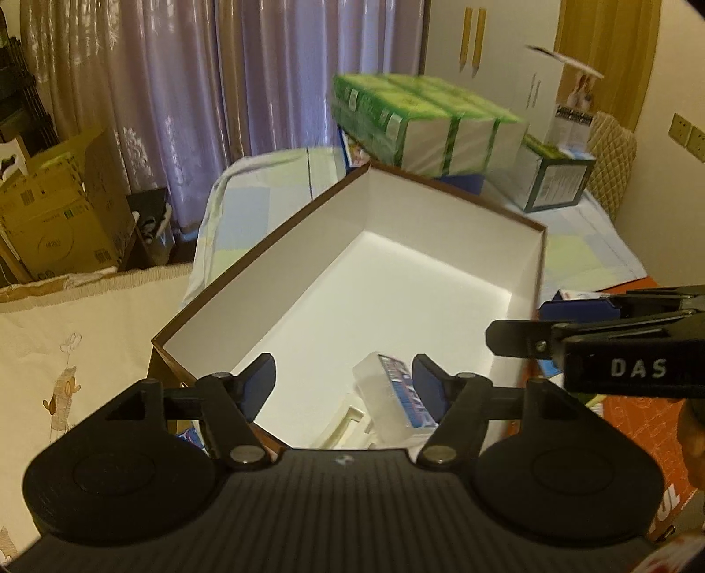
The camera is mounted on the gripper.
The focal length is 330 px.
sensor-to-spot at pixel (161,204) distance (centimeters) = 131
farther from viewpoint the spot at pixel (139,359) vs the spot at pixel (615,289) = spot at pixel (139,359)
depth order the spot at pixel (148,160) vs the spot at pixel (401,159) - farther = spot at pixel (148,160)
estimated depth of the spot at pixel (183,59) (centimeters) = 103
